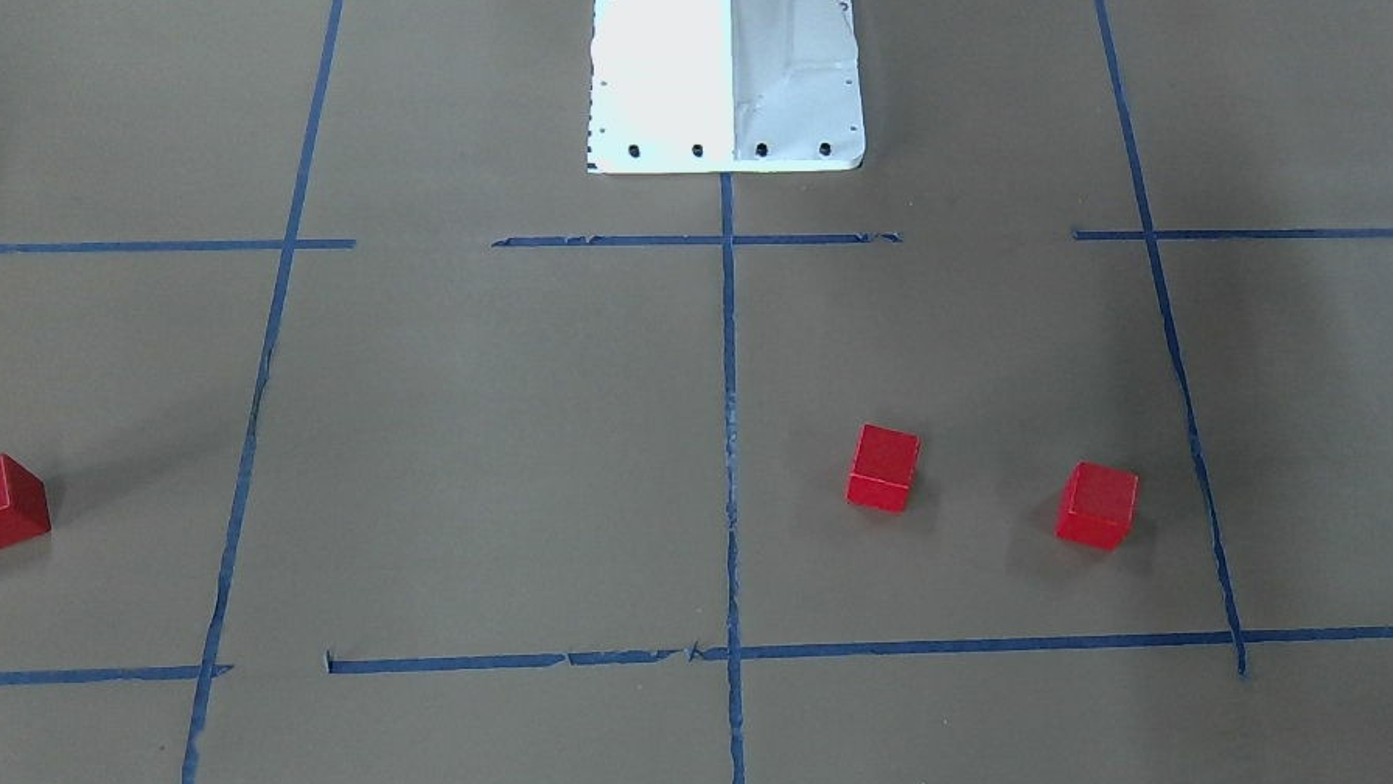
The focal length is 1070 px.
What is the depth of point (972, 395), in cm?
93.8
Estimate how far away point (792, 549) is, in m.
0.875
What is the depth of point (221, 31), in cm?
107.2
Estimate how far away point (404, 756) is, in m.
0.790
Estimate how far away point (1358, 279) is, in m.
1.011
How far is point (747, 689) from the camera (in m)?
0.822
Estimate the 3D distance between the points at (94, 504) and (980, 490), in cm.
71.8
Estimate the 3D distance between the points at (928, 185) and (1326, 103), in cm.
43.8
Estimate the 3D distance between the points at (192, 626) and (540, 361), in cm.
34.3
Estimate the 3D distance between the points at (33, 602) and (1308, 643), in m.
0.997
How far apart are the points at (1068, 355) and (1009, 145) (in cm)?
24.9
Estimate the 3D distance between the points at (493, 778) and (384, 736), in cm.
8.9
